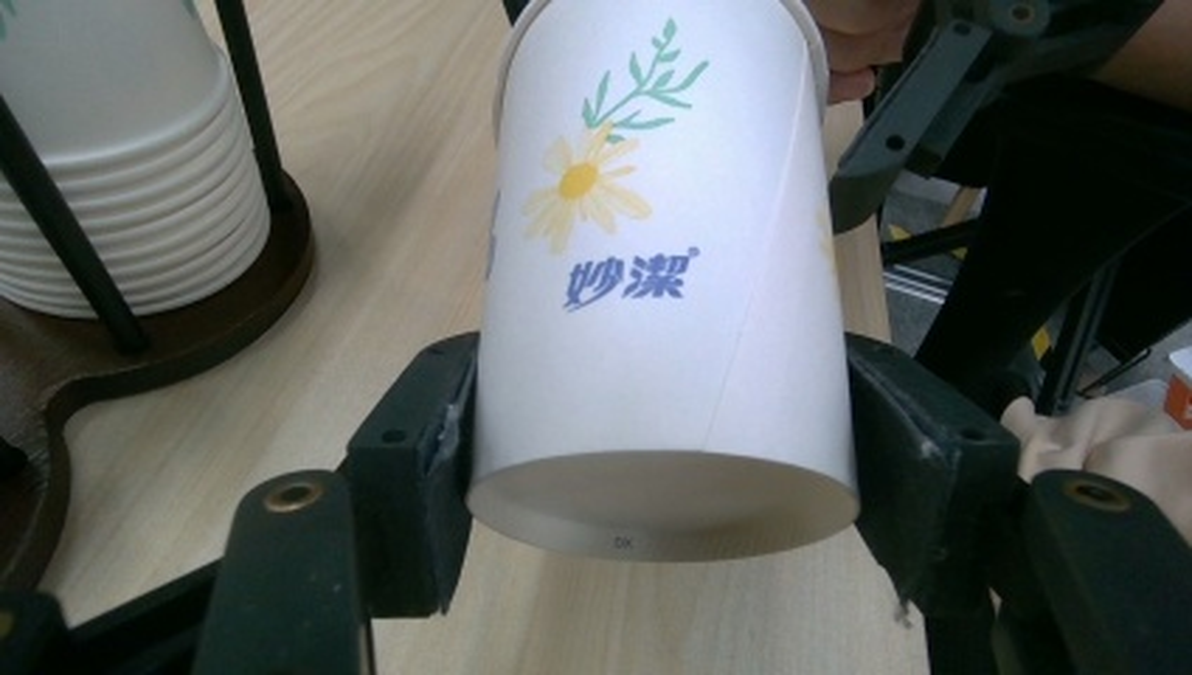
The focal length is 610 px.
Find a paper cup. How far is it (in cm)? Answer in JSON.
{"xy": [664, 431], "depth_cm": 5.9}
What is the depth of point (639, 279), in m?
0.065
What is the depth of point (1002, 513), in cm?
6.2
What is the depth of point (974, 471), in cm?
6.1
